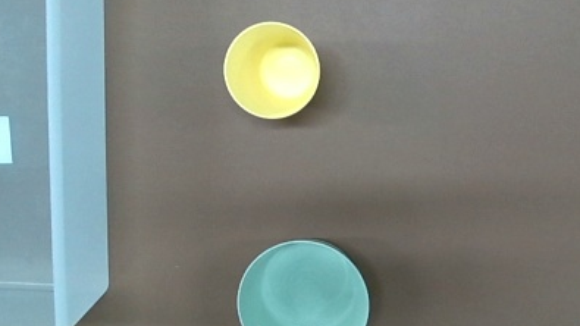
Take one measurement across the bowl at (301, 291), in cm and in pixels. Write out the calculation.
Real size ≈ 12.2 cm
Edges: (238, 303), (369, 303)
Size in pixels = 369 - 238 = 131 px
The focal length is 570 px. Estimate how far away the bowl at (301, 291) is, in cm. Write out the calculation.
Depth = focal length × real size / size in pixels = 570 × 12.2 / 131 = 53.1 cm
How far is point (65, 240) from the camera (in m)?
0.47
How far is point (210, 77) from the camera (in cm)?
53.6
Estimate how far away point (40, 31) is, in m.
0.53
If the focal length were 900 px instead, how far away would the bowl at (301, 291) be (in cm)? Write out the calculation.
Depth = focal length × real size / size in pixels = 900 × 12.2 / 131 = 83.8 cm
